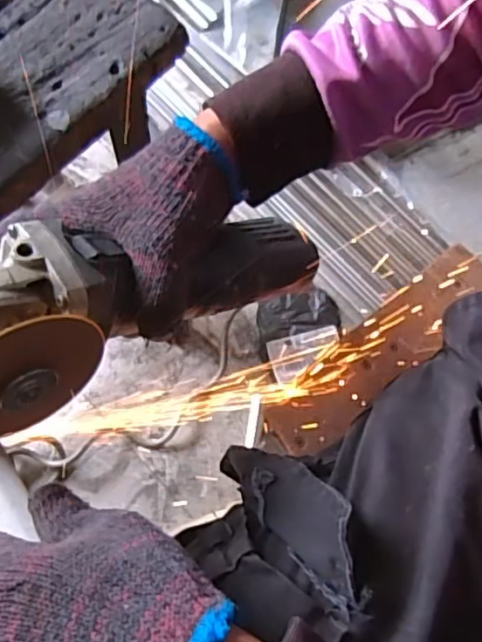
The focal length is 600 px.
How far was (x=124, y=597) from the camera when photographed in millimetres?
215

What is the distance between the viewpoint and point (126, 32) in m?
0.470

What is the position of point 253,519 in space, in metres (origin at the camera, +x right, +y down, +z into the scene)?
(0.004, 0.109, 0.321)

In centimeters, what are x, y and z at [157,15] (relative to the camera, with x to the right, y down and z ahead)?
(-7.0, -23.4, 48.1)

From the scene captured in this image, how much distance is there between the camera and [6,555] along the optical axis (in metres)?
0.229

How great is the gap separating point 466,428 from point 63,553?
214 mm

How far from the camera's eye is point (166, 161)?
34.4 centimetres

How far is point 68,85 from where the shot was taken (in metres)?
0.446

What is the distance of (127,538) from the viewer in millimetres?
240

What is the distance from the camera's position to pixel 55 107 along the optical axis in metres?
0.435

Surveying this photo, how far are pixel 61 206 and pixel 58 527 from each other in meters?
0.186

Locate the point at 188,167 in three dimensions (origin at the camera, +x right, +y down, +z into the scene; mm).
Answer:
(-33, -83, 343)

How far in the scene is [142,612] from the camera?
0.696 feet

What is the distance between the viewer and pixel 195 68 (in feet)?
3.167
